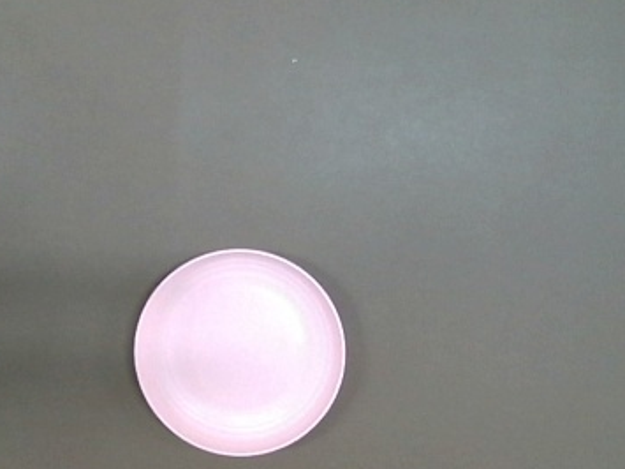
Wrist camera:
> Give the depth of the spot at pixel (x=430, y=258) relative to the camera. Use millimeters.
658 mm
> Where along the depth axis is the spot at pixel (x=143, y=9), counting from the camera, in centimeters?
62.8 cm
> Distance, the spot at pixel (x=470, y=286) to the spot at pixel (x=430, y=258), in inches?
1.9 in
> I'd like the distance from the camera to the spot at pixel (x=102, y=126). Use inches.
24.9 in
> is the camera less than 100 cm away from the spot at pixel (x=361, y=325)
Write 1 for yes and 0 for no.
1
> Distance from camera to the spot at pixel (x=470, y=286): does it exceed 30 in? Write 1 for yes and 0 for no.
0
